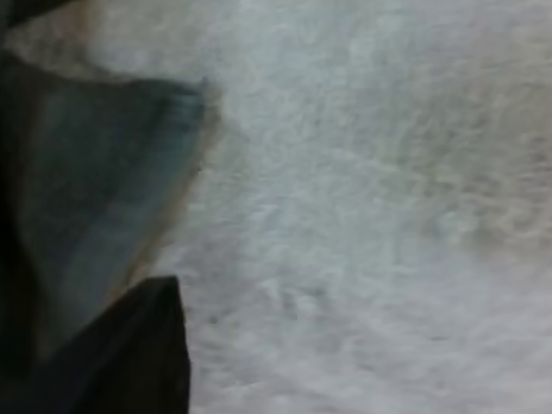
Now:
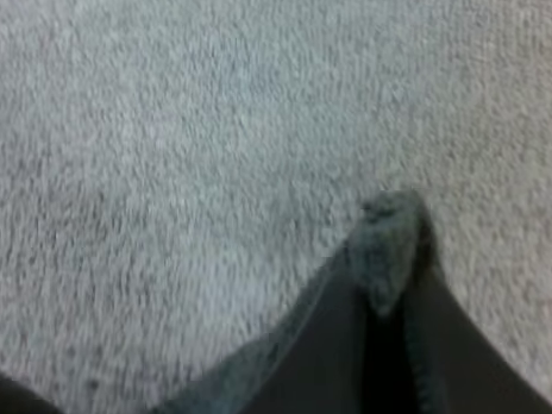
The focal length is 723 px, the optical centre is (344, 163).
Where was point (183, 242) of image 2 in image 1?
[246, 1]
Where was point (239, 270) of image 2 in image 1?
[293, 37]
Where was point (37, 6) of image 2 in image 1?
out of view
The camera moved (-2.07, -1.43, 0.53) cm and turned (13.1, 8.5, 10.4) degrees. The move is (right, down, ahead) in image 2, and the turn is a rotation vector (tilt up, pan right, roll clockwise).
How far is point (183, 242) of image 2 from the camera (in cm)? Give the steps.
Same point in image 1: (246, 1)
Lens distortion: small
With the camera's turn undone = (246, 1) rotated by (-13.1, -8.5, -10.4) degrees = (124, 196)
Shift in x = 124 - 183 = -59 px
Pixels from centre = 124 - 344 = -220 px
Depth = (focal length * move right - pixels from centre * move ahead) / shift = (723 * (-2.07) - (-220) * 0.53) / (-59) = (-1496.61 - (-116.6)) / (-59) = -1380.01 / (-59) = 23.4 cm
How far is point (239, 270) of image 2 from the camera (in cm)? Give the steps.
Same point in image 1: (293, 37)
Lens distortion: small
With the camera's turn undone = (293, 37) rotated by (-13.1, -8.5, -10.4) degrees = (177, 223)
Shift in x = 177 - 239 = -62 px
Pixels from centre = 177 - 344 = -167 px
Depth = (focal length * move right - pixels from centre * move ahead) / shift = (723 * (-2.07) - (-167) * 0.53) / (-62) = (-1496.61 - (-88.51)) / (-62) = -1408.1 / (-62) = 22.7 cm
